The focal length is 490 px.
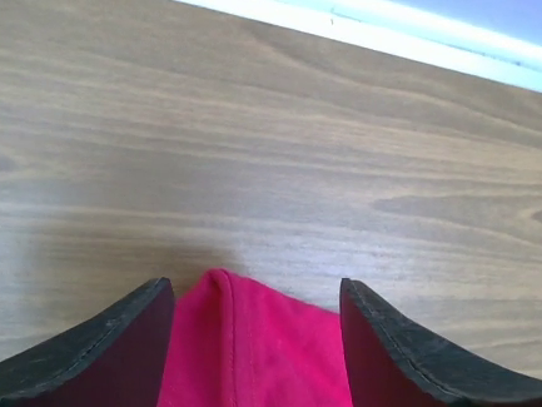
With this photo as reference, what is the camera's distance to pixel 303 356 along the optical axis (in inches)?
7.69

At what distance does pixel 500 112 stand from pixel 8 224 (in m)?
0.22

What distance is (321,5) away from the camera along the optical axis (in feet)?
0.69

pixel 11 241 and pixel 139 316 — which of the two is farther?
pixel 11 241

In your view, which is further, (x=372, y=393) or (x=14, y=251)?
(x=14, y=251)

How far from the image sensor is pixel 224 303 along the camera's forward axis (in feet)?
0.60

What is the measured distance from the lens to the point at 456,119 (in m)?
0.23

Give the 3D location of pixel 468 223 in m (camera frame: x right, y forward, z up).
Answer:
(0.096, 0.237, -0.010)

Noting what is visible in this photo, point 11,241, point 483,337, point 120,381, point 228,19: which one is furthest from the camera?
point 483,337

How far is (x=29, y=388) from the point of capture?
0.07m

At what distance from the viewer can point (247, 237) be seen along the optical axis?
19.8 centimetres

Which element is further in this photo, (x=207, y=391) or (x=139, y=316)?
(x=207, y=391)

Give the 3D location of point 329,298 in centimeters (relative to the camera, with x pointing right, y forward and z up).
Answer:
(2.5, 21.0, -4.1)

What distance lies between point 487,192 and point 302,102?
0.11 m

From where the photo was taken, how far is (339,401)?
0.20 meters

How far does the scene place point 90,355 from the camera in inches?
3.45

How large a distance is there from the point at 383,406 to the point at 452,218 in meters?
0.16

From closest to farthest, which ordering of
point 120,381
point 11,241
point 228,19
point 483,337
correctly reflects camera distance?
point 120,381 < point 11,241 < point 228,19 < point 483,337

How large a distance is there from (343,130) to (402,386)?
0.486 feet

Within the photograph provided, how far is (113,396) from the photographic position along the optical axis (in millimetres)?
96

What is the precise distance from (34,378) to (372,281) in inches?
6.48

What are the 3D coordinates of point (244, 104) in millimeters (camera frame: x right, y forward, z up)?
(-10, 199, 39)

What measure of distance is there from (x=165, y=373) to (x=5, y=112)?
108 mm
